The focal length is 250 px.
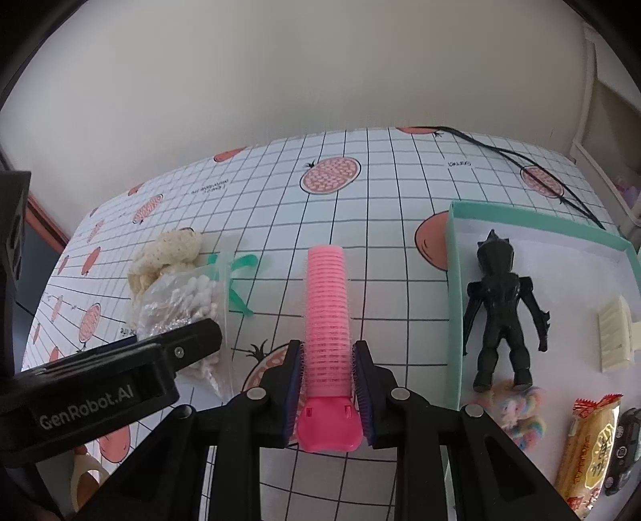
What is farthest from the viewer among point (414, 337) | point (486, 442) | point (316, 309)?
point (414, 337)

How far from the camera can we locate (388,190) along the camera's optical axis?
0.213 metres

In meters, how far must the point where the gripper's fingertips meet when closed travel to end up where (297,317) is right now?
0.042

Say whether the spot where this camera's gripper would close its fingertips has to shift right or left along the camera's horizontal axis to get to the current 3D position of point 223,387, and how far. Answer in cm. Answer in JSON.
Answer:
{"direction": "left", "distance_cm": 5.9}

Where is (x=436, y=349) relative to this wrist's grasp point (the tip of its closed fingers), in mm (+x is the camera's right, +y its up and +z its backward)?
(66, -4, -4)

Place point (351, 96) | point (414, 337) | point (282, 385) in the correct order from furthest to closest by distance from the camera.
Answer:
1. point (351, 96)
2. point (414, 337)
3. point (282, 385)

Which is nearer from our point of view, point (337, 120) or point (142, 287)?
point (142, 287)

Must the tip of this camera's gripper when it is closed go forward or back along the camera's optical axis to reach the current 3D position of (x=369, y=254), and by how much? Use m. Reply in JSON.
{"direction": "forward", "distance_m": 0.050}

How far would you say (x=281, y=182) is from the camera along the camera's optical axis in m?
0.254

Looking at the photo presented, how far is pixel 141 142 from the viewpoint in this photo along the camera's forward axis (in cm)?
39.8

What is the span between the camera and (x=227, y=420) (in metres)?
0.063

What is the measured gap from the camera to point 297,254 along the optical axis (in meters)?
0.195

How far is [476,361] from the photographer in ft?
0.402

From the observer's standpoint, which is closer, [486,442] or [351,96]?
[486,442]

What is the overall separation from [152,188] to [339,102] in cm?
38.2

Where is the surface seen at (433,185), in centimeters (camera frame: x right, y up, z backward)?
(10.4, 9.2, -20.6)

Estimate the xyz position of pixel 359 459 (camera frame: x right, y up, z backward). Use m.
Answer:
(0.020, -0.098, -0.110)

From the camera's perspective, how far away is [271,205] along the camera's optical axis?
0.775 feet

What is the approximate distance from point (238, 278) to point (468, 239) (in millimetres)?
186

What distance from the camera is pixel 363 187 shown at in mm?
221

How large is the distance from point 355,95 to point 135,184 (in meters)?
0.630

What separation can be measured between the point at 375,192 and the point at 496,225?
0.367ft

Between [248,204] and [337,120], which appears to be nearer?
[248,204]

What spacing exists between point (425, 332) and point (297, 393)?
9.0 centimetres

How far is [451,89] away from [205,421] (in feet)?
1.517

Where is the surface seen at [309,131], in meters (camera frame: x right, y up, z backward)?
(-0.026, 0.266, -0.379)

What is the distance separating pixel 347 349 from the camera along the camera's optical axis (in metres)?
0.110
